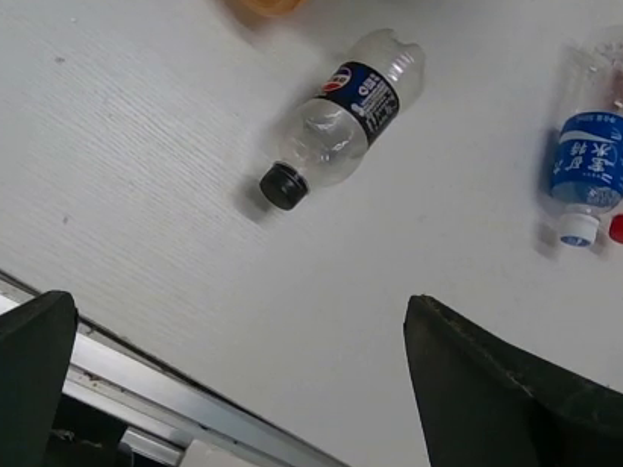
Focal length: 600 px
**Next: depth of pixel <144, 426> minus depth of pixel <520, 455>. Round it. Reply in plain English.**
Pixel <144, 426> is farther by 0.30 meters.

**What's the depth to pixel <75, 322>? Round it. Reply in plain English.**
Its depth is about 0.15 meters.

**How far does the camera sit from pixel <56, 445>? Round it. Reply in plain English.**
Depth: 0.24 meters.

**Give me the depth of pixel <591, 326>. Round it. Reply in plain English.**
That's 0.60 meters.

